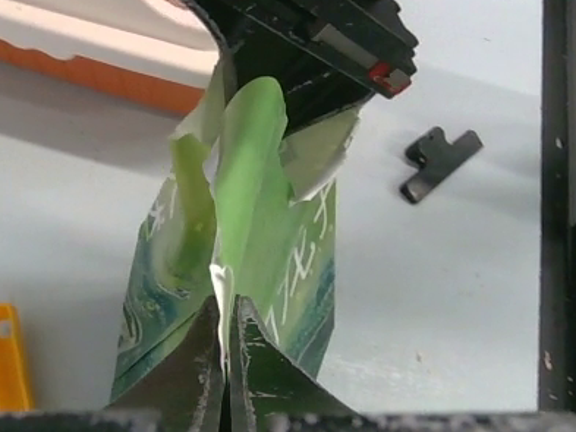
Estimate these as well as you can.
(1) Does the spot at pixel (233, 65) or the spot at pixel (465, 224) sit farther from the camera? Answer in a sentence.
Solution: Given the spot at pixel (233, 65) and the spot at pixel (465, 224), the farther one from the lens is the spot at pixel (465, 224).
(2) distance camera the spot at pixel (323, 82)
Answer in a sentence.
Solution: The image puts the spot at pixel (323, 82) at a depth of 24.5cm.
(3) Checking: how far is the spot at pixel (529, 210) from my camera right now? Answer in a sentence.
Solution: From where the picture was taken, the spot at pixel (529, 210) is about 54.0cm away.
(4) Measure the spot at pixel (538, 114) to the spot at pixel (19, 273), straight line. Answer in a sentence.
Solution: The actual distance between the spot at pixel (538, 114) and the spot at pixel (19, 273) is close to 51.1cm.
(5) quick q: the spot at pixel (19, 273) farther from cam than the spot at pixel (538, 114)? (yes/no)
Solution: no
